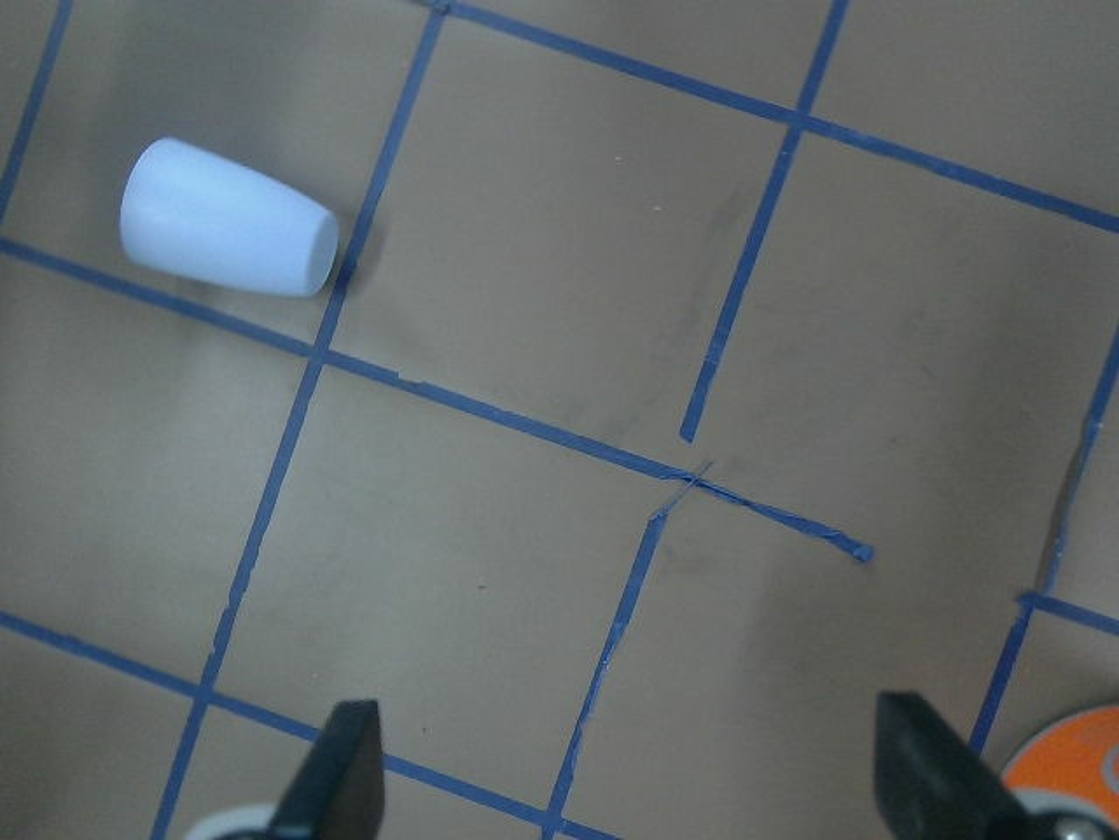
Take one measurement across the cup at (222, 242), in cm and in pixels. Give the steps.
True span ≈ 7.2 cm
Edge pixels: (209, 283), (248, 168)
Span in the image = √((248 - 209)² + (283 - 168)²) = 121 px
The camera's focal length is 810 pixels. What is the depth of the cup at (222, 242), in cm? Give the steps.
Depth = focal length · true span / span in the image = 810 · 7.2 / 121 = 48.2 cm
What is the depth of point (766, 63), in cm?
51.5
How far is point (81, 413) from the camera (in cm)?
53.8
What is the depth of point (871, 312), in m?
0.513
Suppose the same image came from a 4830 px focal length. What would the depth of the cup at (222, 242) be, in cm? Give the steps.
Depth = focal length · true span / span in the image = 4830 · 7.2 / 121 = 287.4 cm
